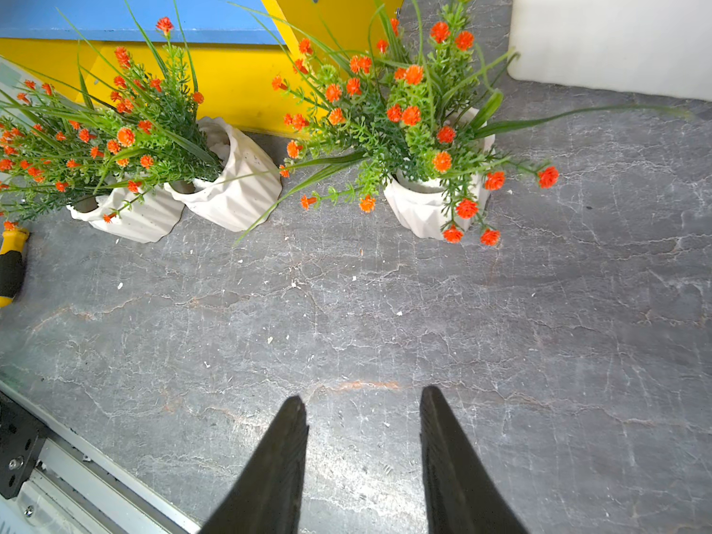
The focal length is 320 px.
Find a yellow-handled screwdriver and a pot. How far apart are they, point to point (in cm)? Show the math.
Yellow-handled screwdriver: at (8, 268), depth ≈ 43.6 cm
Pot: at (231, 201), depth ≈ 30.7 cm
Gap in the image plane ≈ 36.2 cm
Depth gap = 43.6 - 30.7 = 12.9 cm
Distance = sqrt(gap in the image plane^2 + depth gap^2) = sqrt(36.2^2 + 12.9^2) = 38.4 cm
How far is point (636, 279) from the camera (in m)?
0.24
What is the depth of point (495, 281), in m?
0.27
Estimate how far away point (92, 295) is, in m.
0.40
